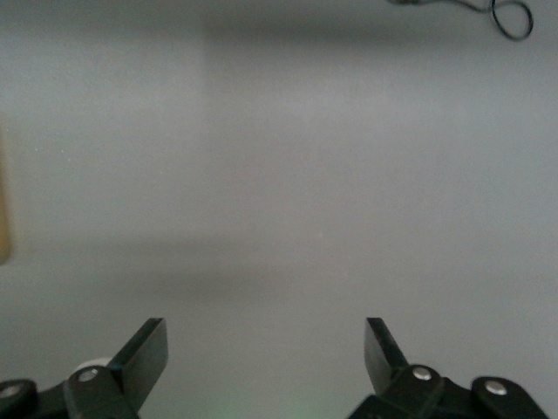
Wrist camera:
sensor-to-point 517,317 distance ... 0.62 metres
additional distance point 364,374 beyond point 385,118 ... 0.09 metres
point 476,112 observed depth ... 0.55 metres
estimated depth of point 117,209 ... 0.58 metres
